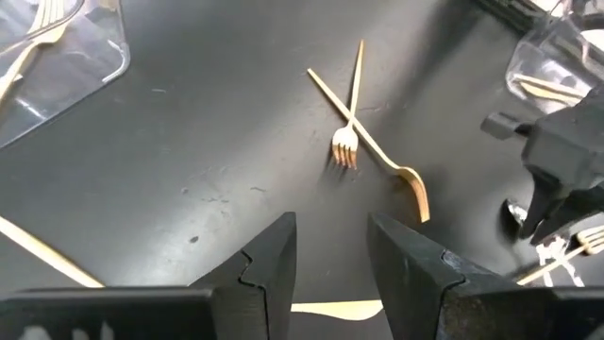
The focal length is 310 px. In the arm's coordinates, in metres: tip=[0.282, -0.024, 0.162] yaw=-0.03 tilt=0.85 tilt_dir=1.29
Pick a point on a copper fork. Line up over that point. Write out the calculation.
Copper fork: at (344, 149)
Where the gripper would land: (262, 282)
Error right in the picture ≈ 0.077 m
Error up in the picture ≈ 0.134 m
Picture right, in the arm's axes = (cos(yaw), sin(yaw)) = (cos(-0.03), sin(-0.03)) = (1.000, -0.030)
Picture up, in the arm's axes = (-sin(yaw), cos(yaw)) = (0.030, 1.000)
Move = error right × picture right + error up × picture up = 0.077 × (1.000, -0.030) + 0.134 × (0.030, 1.000) = (0.081, 0.132) m
Target = tip + move = (0.282, -0.024) + (0.081, 0.132) = (0.363, 0.108) m
Length of the move = √(0.081² + 0.132²) = 0.155 m
Lined up to begin with (within 0.02 m)? 0.155 ≥ 0.02, so no
